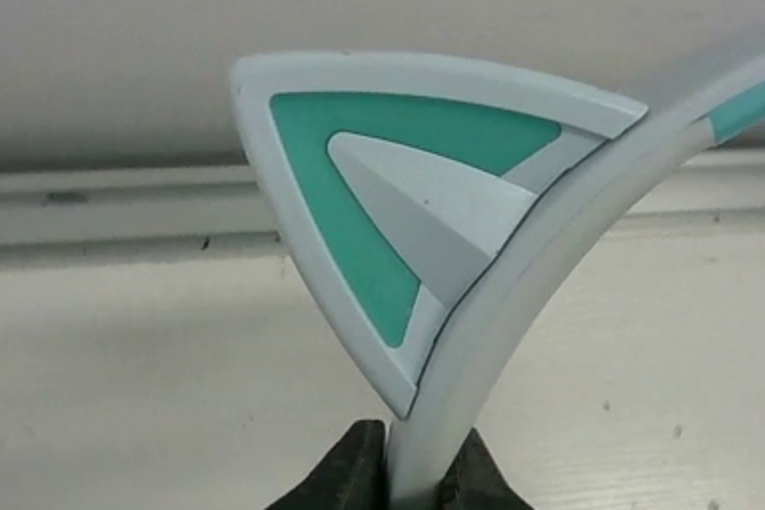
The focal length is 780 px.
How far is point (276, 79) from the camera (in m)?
0.102
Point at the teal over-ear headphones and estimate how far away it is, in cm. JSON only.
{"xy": [440, 189], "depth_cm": 10.4}
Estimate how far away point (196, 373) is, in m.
0.399
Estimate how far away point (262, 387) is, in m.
0.404
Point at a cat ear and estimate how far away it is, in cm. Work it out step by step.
Pixel: (404, 165)
Edges: (265, 57), (501, 244)
Apparent span = sqrt((501 - 265)^2 + (244 - 57)^2) = 301 px
Real span: about 3.9 cm
Distance = focal length * real span / apparent span = 780 * 3.9 / 301 = 10.1 cm
